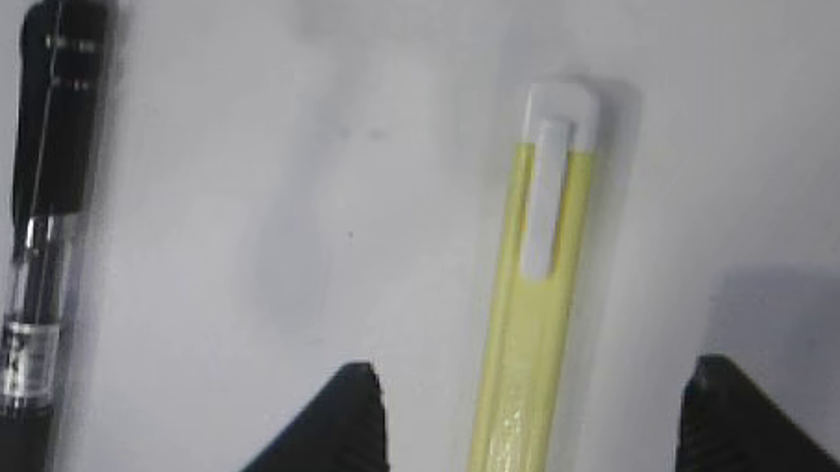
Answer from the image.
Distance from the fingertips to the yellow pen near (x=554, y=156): 6 cm.
